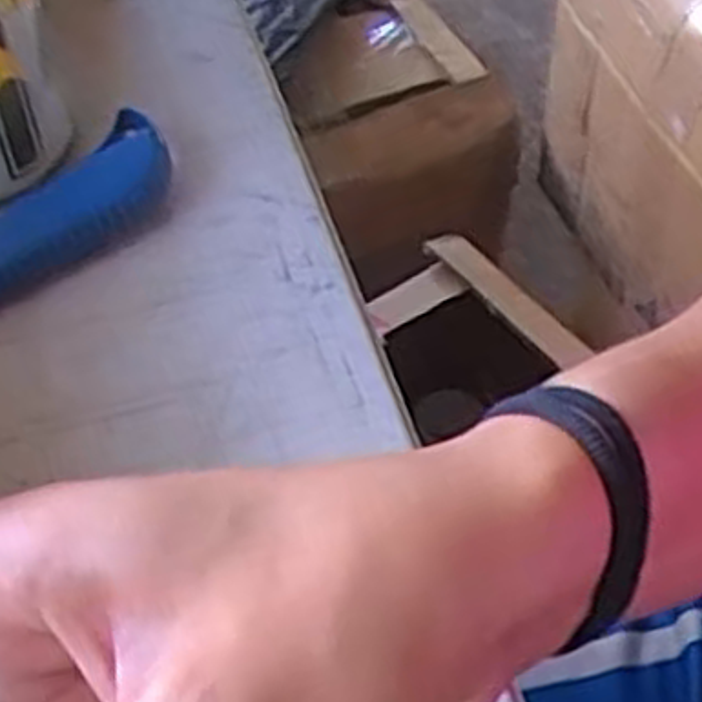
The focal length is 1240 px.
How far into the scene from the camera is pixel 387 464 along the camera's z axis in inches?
9.23

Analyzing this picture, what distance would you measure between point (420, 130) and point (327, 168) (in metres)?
0.092

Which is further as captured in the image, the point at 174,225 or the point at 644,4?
the point at 644,4

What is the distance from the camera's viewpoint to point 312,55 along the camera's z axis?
3.658ft

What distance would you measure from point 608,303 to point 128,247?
2.461 ft

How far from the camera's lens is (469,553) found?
8.57 inches

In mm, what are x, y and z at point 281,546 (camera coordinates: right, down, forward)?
(-12, 32, 209)

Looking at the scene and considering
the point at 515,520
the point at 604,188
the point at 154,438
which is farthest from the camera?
the point at 604,188

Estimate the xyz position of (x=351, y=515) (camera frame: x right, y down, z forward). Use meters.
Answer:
(0.000, 0.028, 0.215)

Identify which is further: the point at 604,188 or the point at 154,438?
the point at 604,188

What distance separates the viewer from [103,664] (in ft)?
0.692

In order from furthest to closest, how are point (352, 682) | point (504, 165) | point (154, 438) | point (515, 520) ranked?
point (504, 165) → point (154, 438) → point (515, 520) → point (352, 682)

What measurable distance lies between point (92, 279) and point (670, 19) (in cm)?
60.9

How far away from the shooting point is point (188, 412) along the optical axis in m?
0.355

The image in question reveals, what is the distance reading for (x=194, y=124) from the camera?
0.435 m

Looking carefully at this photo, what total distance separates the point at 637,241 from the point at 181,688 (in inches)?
33.43

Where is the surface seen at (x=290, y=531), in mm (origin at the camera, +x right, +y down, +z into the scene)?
(-10, 30, 211)

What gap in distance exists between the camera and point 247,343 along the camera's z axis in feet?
1.214

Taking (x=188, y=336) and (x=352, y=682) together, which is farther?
(x=188, y=336)

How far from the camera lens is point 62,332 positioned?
37.6cm

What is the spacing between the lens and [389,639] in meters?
0.206

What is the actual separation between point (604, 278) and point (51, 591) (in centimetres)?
91.5

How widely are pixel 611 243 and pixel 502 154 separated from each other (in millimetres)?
145
